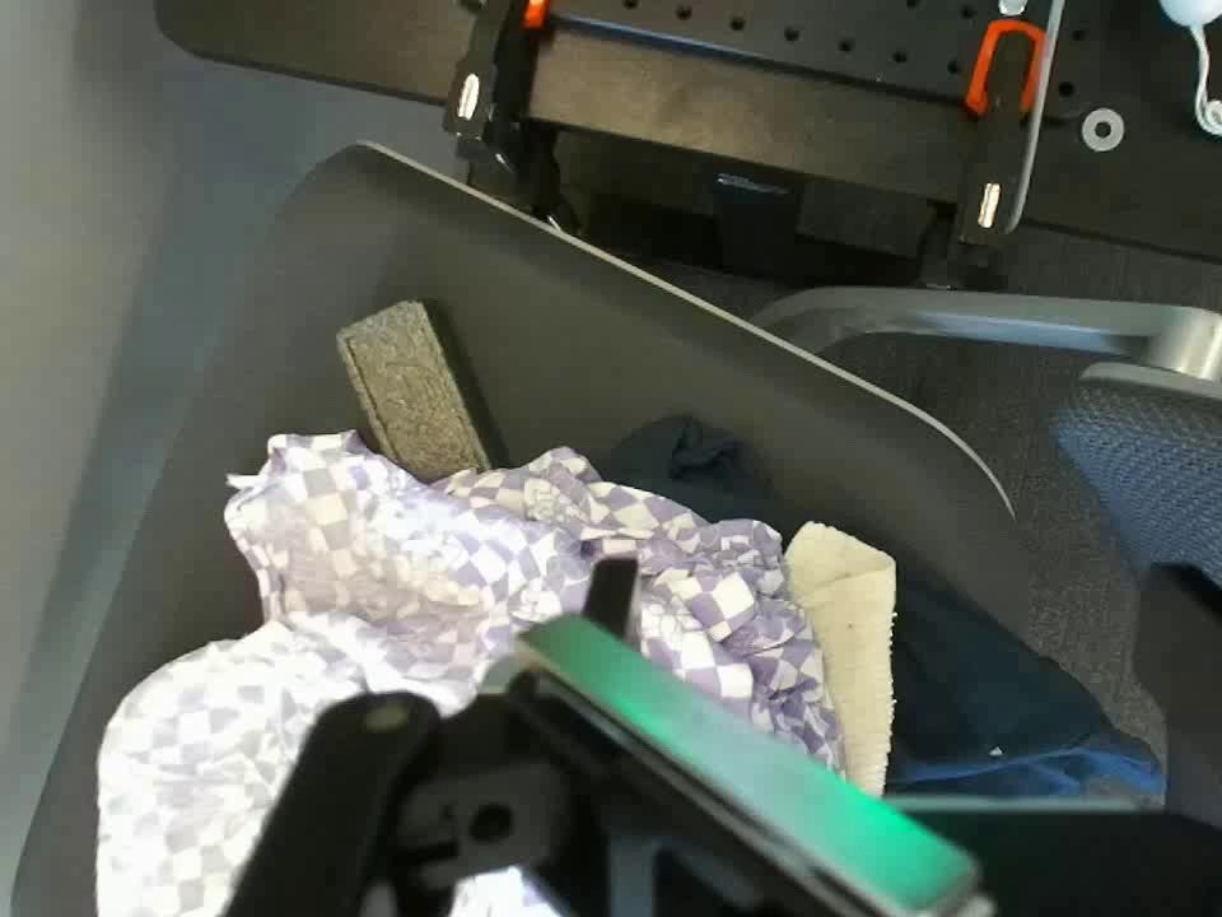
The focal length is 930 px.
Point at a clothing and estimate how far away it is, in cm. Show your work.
Location: (410, 571)
Edges: (121, 704), (780, 553)
Size in pixels = √((780 - 121)² + (704 - 553)²) = 676 px
True size ≈ 34.2 cm
Depth = focal length · true size / size in pixels = 930 · 34.2 / 676 = 47.1 cm
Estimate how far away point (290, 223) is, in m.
0.49
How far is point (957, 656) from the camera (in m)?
0.44
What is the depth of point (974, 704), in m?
0.45
